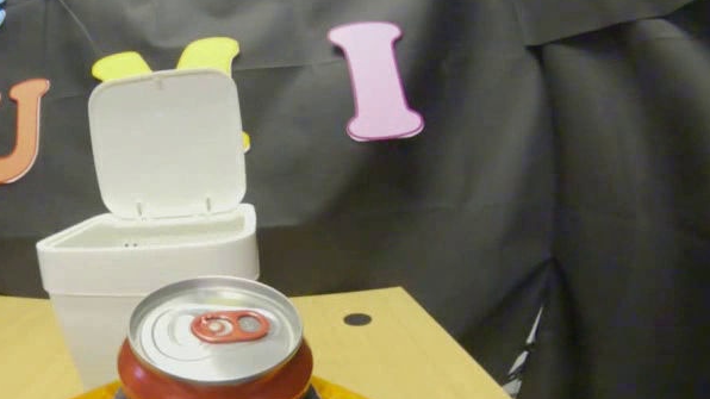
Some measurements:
> Say which is nearer to the lens: pixel (22, 172) or the white garbage bin at (145, 274).
The nearer one is the white garbage bin at (145, 274).
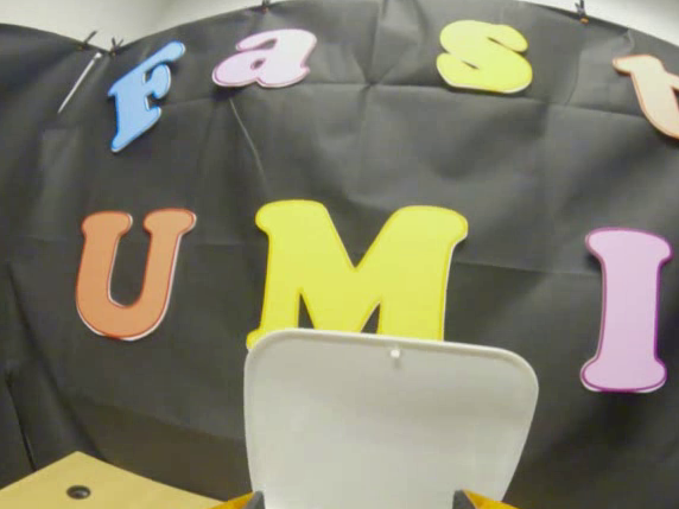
> Say which is nearer to the lens: pixel (620, 175) or pixel (370, 481).
The nearer one is pixel (370, 481).
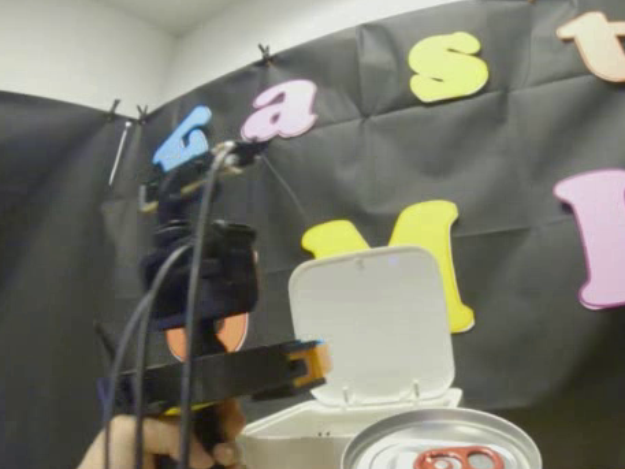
> Say which is nearer to the lens: pixel (209, 52) or pixel (503, 223).
The nearer one is pixel (503, 223).
